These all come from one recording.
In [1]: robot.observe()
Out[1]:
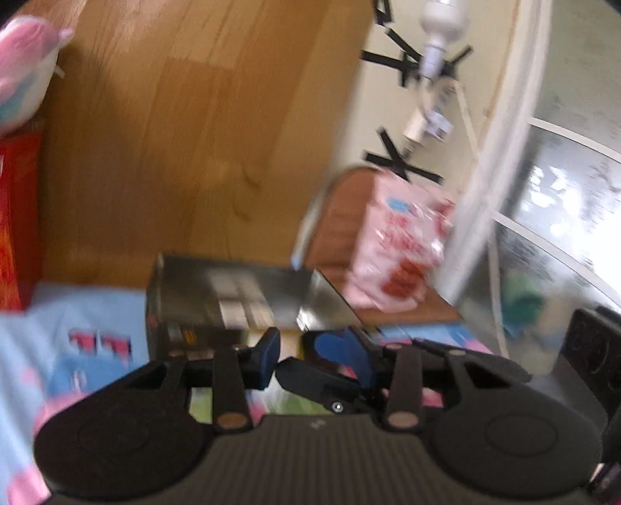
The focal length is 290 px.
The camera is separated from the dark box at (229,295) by 0.342 metres.
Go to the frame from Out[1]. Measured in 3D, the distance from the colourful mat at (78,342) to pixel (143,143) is 0.241 metres.
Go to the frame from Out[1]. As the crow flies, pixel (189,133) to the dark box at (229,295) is 0.207 metres.
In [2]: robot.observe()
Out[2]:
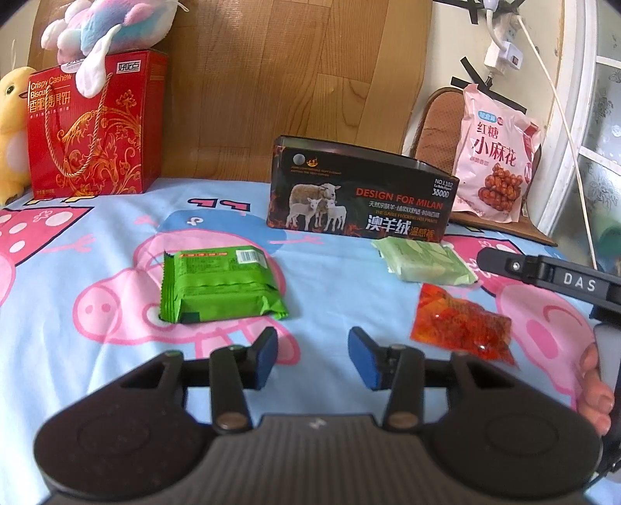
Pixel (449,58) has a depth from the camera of 0.384 metres.
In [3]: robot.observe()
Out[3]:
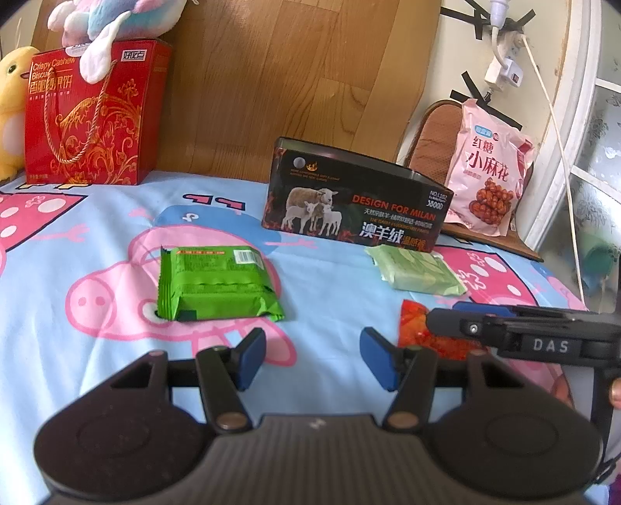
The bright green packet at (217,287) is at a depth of 0.167 metres.
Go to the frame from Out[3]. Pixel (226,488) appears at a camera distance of 0.039 metres.
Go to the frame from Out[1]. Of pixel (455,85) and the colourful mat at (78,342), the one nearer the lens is the colourful mat at (78,342).
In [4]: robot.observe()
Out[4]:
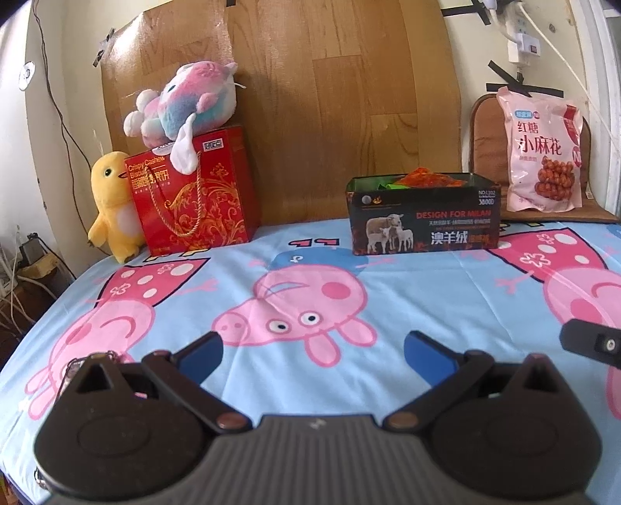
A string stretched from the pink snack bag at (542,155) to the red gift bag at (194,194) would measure 0.603 metres.
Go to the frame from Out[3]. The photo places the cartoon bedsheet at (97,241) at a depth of 0.191 metres.
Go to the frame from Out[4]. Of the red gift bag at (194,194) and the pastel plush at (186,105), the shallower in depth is the pastel plush.
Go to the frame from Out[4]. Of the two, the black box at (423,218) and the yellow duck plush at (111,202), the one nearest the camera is the black box.
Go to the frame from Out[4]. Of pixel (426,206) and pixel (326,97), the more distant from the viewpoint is pixel (326,97).
